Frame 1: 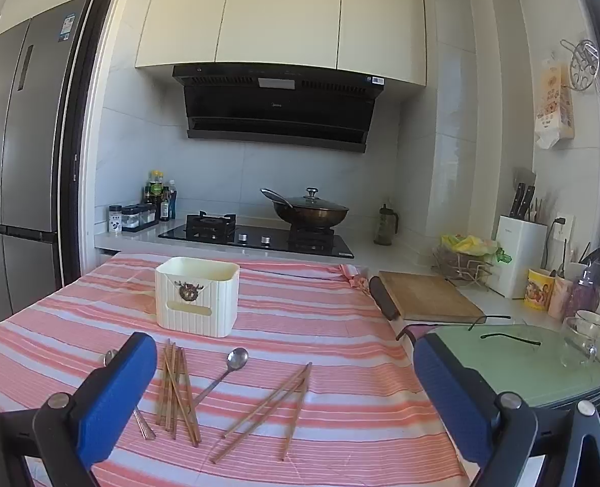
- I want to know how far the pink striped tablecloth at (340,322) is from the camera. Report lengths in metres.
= 0.705
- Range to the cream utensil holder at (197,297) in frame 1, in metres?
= 0.565
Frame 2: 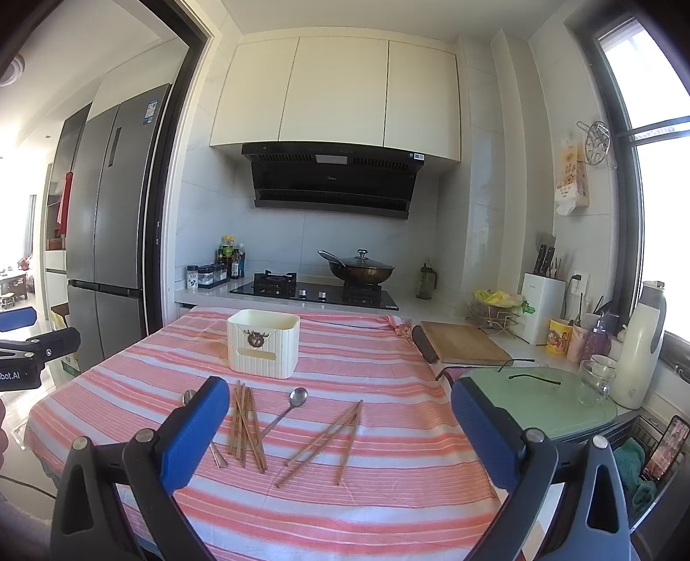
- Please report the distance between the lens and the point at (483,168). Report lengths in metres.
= 1.007
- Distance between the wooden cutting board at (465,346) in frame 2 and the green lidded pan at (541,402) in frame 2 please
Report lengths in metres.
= 0.309
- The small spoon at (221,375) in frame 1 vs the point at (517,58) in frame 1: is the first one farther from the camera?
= nope
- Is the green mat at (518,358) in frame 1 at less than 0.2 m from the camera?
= nope
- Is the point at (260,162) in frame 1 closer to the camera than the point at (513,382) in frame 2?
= nope
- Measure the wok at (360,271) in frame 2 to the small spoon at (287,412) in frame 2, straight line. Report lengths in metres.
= 0.795
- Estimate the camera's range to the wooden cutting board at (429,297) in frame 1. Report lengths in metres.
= 0.717
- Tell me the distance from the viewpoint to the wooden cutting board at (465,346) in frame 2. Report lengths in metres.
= 0.677
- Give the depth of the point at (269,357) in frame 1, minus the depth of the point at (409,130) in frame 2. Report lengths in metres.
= -0.560
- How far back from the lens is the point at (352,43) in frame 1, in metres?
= 1.059
